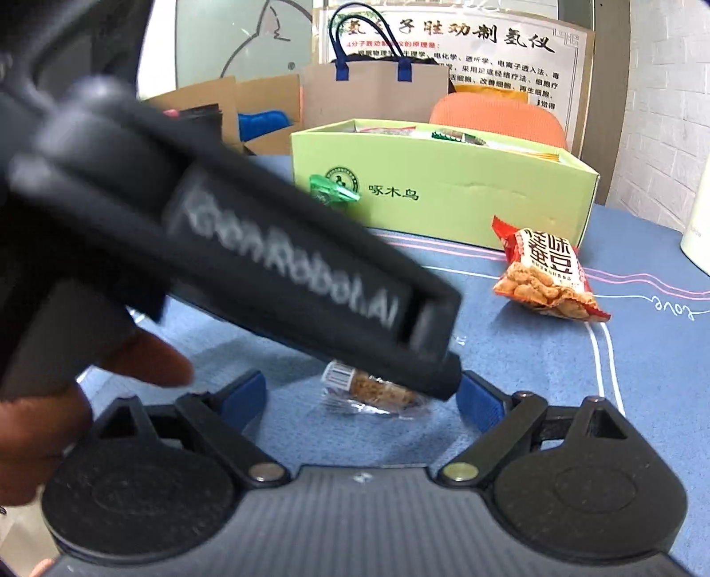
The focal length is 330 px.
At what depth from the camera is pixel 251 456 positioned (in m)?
0.06

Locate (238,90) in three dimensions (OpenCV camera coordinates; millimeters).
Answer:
(-402, -664, 833)

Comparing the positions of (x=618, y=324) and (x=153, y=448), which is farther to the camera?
(x=618, y=324)

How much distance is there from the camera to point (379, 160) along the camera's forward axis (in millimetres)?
268

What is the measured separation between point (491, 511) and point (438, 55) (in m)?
1.19

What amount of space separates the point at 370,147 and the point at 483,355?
195 mm

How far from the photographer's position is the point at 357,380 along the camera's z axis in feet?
0.47

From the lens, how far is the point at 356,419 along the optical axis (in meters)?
0.14

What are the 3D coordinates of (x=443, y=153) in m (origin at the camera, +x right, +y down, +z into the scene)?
(0.063, -0.120, 0.246)

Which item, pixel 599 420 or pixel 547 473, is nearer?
pixel 547 473

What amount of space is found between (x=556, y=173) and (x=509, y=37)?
93.6 centimetres

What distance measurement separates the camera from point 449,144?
240 millimetres

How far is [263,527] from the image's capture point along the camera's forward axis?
41 millimetres

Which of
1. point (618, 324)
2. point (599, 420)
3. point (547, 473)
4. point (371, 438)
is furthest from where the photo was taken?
point (618, 324)

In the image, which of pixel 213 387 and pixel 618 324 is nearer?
pixel 213 387

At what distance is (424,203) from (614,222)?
32.0 cm

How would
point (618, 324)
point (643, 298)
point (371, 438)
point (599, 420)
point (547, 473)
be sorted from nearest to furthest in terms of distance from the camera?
point (547, 473) < point (599, 420) < point (371, 438) < point (618, 324) < point (643, 298)

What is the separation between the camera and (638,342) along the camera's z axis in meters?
0.17

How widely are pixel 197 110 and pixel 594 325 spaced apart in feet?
2.02

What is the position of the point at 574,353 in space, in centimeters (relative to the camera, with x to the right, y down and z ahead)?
(12.8, 3.2, 17.2)

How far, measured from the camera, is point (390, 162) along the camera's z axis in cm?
26.6

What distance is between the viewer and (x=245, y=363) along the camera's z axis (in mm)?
169

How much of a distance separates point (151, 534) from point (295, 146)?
313mm
